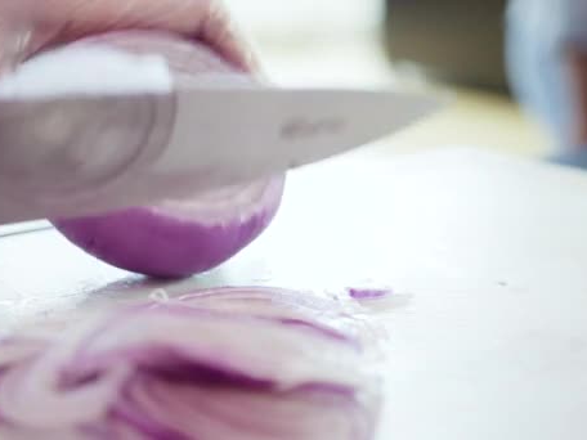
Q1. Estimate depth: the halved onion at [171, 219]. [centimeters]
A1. roughly 48.9 cm

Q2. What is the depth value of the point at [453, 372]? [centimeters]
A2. roughly 44.8 cm

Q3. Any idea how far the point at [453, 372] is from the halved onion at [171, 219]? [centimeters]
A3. roughly 10.0 cm

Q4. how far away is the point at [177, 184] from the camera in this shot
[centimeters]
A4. roughly 46.4 cm

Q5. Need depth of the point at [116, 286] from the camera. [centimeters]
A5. roughly 51.2 cm

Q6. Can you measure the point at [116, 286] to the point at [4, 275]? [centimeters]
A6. roughly 4.0 cm

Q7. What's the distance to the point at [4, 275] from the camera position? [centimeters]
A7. roughly 52.4 cm

